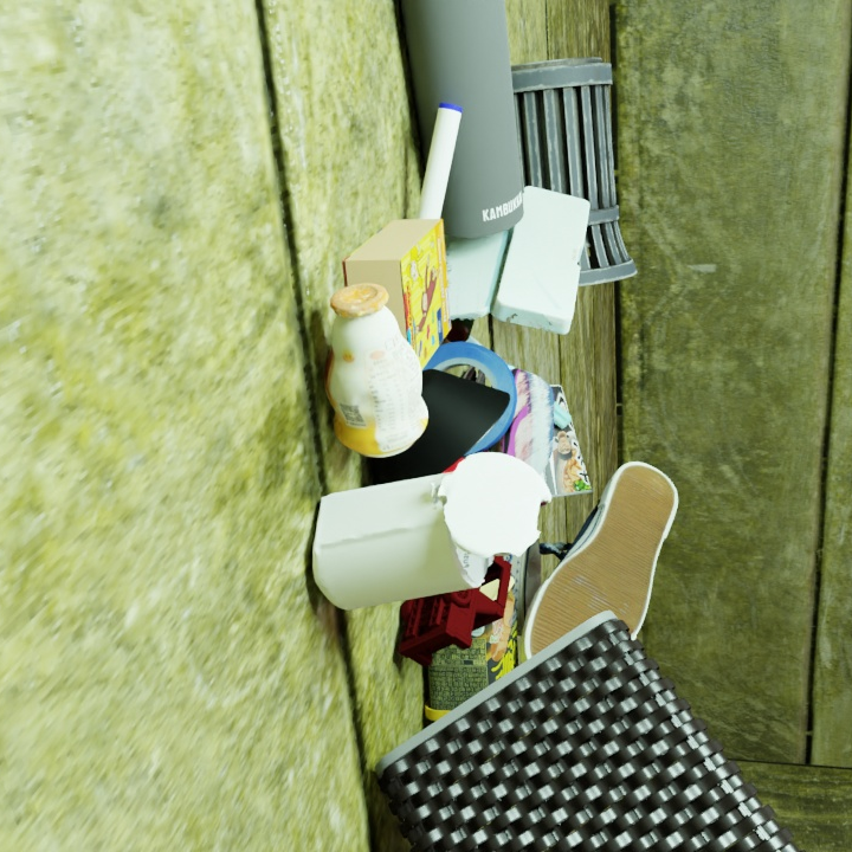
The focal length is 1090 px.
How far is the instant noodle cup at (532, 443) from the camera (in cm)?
120.9
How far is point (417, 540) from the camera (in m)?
0.634
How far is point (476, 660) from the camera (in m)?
0.966
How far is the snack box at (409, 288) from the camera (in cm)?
79.9
